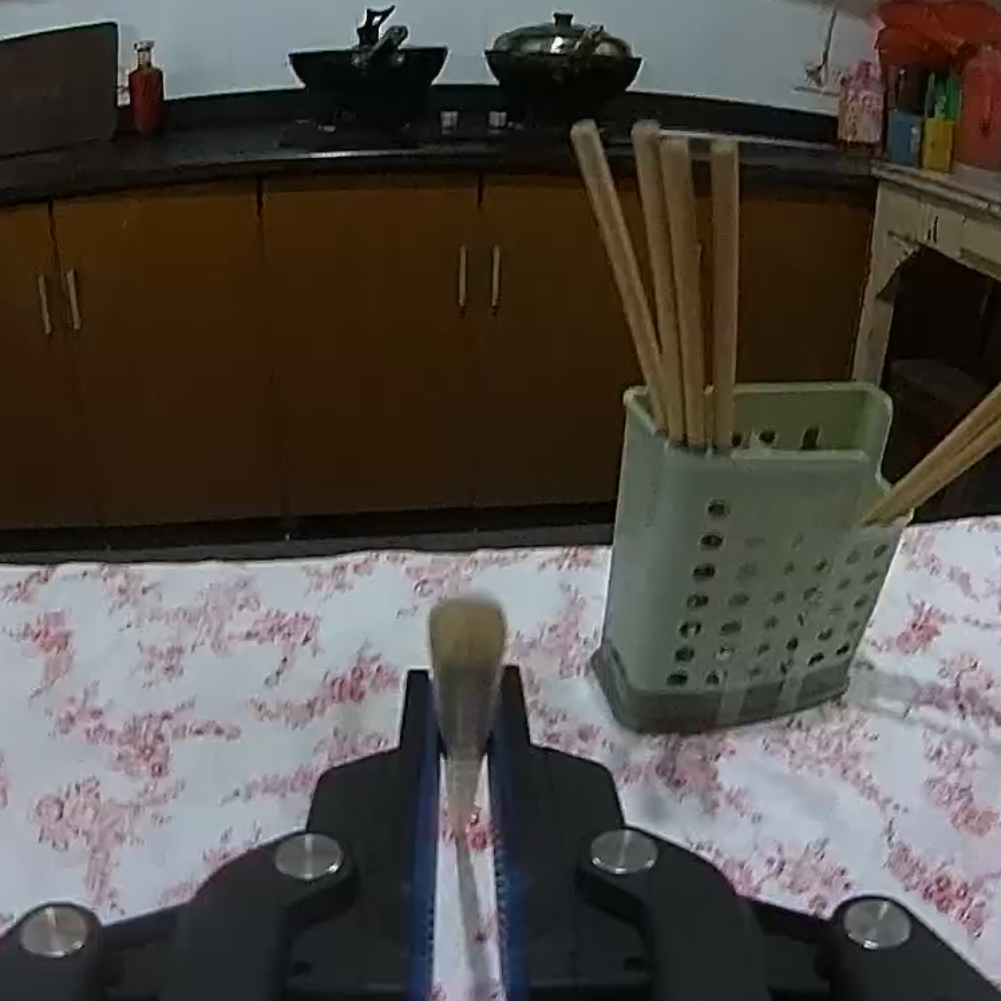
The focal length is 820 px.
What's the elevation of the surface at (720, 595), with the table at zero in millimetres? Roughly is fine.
77 millimeters.
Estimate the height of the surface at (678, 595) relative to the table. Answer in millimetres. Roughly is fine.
77 millimeters.
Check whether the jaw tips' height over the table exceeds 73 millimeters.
Yep.
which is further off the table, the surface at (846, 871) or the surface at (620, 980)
The surface at (620, 980).
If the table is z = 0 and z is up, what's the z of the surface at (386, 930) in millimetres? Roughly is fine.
199 millimeters.
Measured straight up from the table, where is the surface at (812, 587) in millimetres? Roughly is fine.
75 millimeters.
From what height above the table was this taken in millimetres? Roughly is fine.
269 millimeters.
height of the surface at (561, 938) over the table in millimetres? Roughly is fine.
199 millimeters.
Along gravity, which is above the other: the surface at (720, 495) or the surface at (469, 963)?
The surface at (720, 495).
